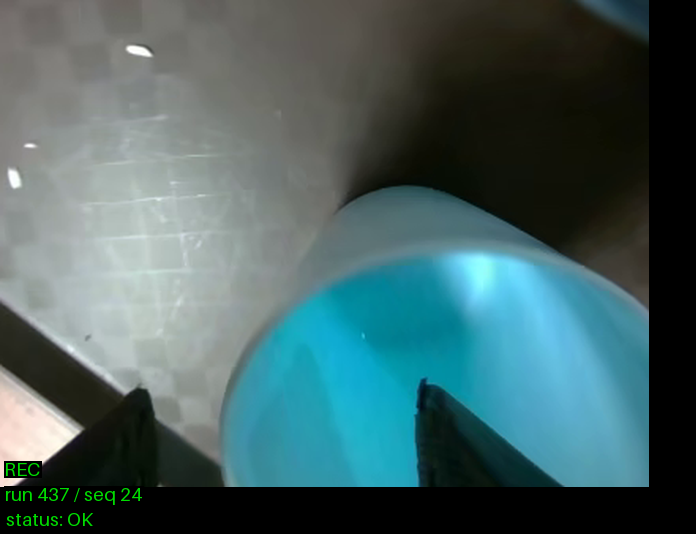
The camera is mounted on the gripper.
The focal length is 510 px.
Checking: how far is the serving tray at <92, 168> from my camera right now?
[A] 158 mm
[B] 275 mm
[A] 158 mm
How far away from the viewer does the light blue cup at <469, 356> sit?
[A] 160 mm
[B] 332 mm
[A] 160 mm
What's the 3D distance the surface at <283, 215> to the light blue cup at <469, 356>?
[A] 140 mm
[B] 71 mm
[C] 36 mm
[B] 71 mm
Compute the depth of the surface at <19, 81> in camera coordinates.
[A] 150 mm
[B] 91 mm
[A] 150 mm
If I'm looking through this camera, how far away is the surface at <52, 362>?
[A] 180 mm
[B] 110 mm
[A] 180 mm
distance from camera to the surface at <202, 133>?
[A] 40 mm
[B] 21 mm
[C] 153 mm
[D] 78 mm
[C] 153 mm
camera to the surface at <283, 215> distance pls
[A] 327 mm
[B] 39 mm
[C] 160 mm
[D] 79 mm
[C] 160 mm
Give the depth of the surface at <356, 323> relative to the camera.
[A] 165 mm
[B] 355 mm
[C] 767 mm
[A] 165 mm
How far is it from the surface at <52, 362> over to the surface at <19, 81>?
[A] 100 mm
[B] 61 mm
[A] 100 mm
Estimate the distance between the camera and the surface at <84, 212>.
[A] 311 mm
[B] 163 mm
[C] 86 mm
[B] 163 mm
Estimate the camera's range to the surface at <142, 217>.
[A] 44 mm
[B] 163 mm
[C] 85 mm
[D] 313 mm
[B] 163 mm
